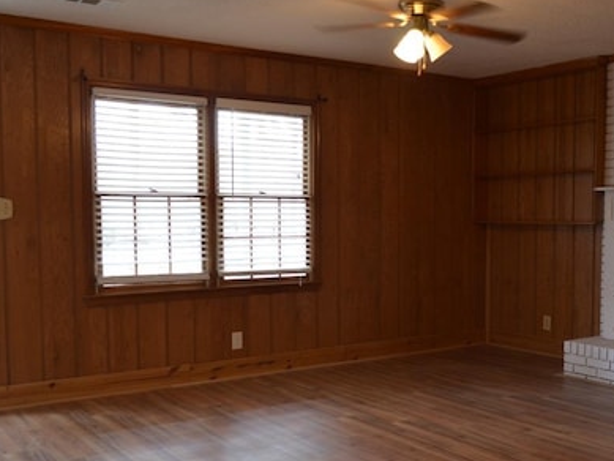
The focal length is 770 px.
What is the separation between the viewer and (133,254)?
17.9 feet

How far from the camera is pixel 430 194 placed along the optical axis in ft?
22.5

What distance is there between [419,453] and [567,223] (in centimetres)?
303

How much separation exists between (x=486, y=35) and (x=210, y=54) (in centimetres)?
232

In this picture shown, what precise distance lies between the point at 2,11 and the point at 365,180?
2.94m

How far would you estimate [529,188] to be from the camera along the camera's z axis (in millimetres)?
6671

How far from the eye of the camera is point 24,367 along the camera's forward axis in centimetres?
512

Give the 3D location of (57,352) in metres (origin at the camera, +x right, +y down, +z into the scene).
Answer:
(-1.63, 0.81, 5.23)

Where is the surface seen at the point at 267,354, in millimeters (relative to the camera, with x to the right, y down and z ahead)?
(-305, 972, 6052)

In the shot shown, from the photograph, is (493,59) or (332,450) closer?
(332,450)

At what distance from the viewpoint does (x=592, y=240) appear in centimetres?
614

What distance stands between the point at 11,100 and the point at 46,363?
1696 mm

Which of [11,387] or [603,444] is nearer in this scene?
[603,444]

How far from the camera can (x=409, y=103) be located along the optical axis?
6719 mm

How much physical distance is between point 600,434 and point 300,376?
243 centimetres

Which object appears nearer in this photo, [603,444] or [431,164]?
[603,444]

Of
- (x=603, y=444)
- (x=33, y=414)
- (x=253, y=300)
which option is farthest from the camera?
(x=253, y=300)

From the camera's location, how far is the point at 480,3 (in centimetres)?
448

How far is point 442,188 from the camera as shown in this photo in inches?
274

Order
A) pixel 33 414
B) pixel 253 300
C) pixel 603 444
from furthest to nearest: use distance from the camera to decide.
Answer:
pixel 253 300
pixel 33 414
pixel 603 444

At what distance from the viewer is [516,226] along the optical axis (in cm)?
686

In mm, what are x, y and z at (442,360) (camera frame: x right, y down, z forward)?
(1152, 1107, 6424)

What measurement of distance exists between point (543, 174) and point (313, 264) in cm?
215
